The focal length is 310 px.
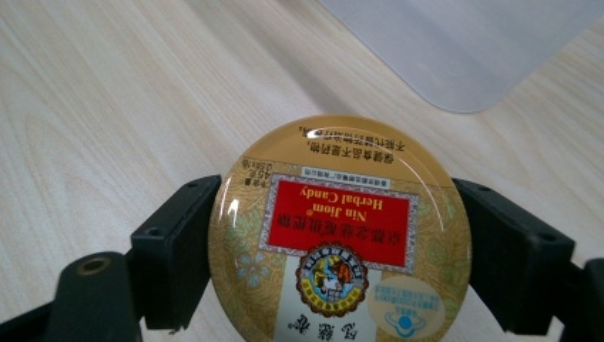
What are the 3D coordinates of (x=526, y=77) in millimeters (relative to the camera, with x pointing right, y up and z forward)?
(125, 52, 171)

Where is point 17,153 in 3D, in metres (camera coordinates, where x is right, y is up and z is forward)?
(-0.139, 0.009, 0.150)

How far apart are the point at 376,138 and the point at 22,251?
16.0 cm

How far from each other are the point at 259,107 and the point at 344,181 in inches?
3.82

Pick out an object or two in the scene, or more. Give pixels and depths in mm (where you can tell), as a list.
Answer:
- round gold candy tin [341, 238]: 74 mm
- clear box [462, 43]

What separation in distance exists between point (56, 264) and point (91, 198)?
31 millimetres

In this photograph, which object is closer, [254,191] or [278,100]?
[254,191]

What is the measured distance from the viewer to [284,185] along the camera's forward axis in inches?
3.04

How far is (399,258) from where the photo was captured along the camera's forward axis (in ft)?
0.238

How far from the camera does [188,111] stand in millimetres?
159

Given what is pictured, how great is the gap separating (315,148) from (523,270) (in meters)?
0.053

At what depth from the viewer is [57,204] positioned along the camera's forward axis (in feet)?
0.469

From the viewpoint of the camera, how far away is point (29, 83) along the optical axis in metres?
0.163

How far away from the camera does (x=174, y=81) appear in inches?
6.50

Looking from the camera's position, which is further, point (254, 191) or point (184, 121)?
point (184, 121)

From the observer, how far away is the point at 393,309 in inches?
2.78

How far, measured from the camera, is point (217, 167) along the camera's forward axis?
0.150 meters

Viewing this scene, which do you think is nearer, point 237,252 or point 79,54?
point 237,252
